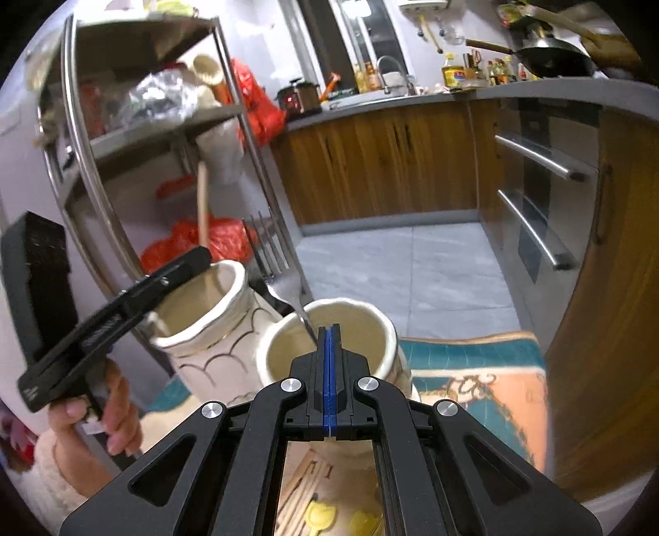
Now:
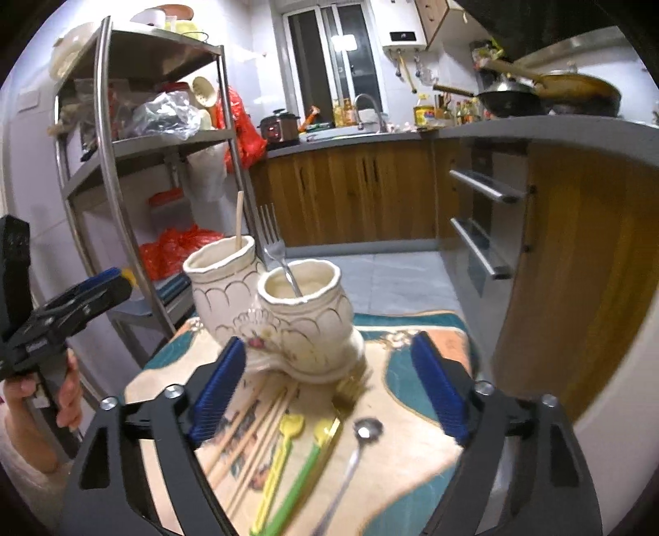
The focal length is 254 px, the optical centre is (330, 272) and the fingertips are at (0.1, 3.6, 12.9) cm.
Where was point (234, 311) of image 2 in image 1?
[227, 392]
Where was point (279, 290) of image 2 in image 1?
[298, 340]
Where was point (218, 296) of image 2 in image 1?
[196, 375]
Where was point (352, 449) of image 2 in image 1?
out of view
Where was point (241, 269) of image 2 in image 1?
[231, 328]
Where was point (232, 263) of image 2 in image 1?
[208, 329]
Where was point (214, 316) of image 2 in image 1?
[198, 393]
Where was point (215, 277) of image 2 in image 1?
[187, 351]
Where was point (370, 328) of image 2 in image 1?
[428, 373]
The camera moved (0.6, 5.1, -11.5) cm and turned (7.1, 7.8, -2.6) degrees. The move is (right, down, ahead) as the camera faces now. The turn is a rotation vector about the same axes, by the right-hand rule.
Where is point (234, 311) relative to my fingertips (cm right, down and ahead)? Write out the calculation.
Same point in image 1: (227, 392)
Lens distortion: too large to triangulate
Depth: about 23.1 cm
Right of the camera: about -9.2 cm
Down from the camera: about 3.8 cm
From the fingertips = (right, down, depth) - fingertips = (-9.2, 3.8, 23.1) - (0.1, 3.6, 12.9) = (-9.3, 0.2, 10.2) cm
Is that point where the fingertips would close? no
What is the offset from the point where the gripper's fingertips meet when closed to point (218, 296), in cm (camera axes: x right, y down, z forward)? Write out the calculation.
Same point in image 1: (196, 375)
Lens distortion: too large to triangulate
Depth: about 22.5 cm
Right of the camera: about -10.7 cm
Down from the camera: about 2.3 cm
From the fingertips = (right, down, depth) - fingertips = (-10.7, 2.3, 22.5) - (0.1, 3.6, 12.9) = (-10.8, -1.3, 9.6) cm
Is that point where the fingertips would close? no
